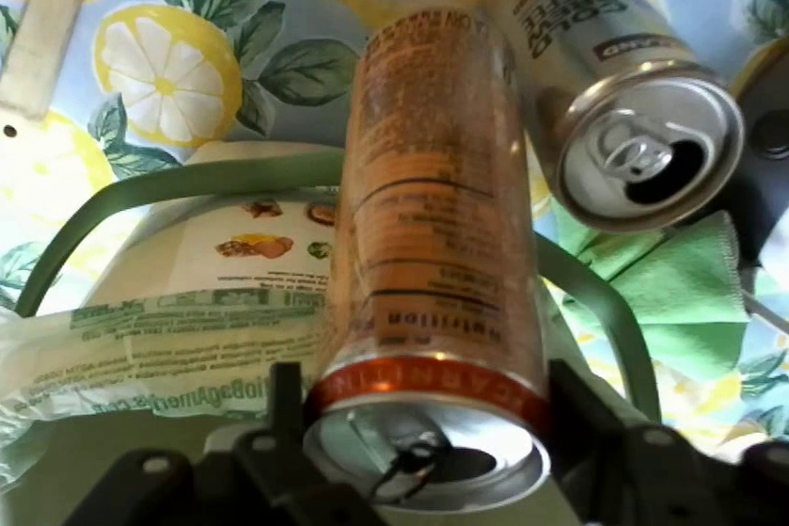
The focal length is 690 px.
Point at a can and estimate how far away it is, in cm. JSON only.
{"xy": [427, 394], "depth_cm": 13.4}
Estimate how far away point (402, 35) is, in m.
0.203
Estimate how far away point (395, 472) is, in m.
0.155
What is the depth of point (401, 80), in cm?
19.1
